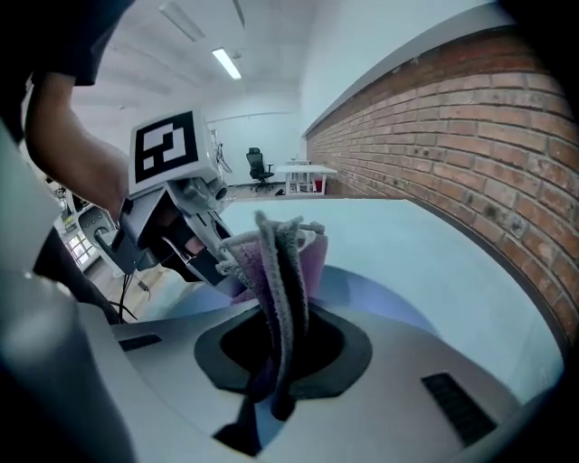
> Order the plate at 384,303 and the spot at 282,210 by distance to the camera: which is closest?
the plate at 384,303
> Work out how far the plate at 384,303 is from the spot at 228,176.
about 420.9 centimeters
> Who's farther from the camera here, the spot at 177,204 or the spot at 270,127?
the spot at 270,127
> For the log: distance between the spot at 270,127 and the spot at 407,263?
about 392.3 centimeters
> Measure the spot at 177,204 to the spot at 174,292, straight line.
about 13.1 centimeters
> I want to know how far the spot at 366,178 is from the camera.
about 88.3 centimeters
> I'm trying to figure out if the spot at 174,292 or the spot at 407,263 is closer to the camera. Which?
the spot at 174,292
